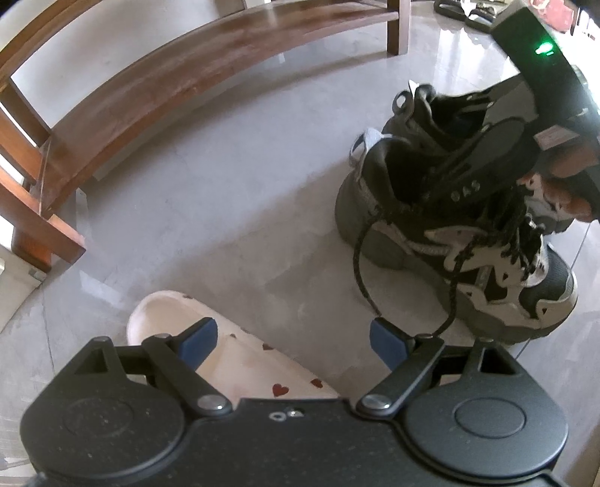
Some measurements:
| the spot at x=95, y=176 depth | 0.387 metres |
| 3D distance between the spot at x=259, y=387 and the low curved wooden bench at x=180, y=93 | 0.310 metres |
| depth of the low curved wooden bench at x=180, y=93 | 0.264 metres |
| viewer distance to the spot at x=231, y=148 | 0.343 metres |
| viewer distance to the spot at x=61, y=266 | 0.314 metres |
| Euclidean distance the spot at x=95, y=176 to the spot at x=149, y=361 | 0.468 metres |
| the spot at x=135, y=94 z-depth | 0.297 metres |
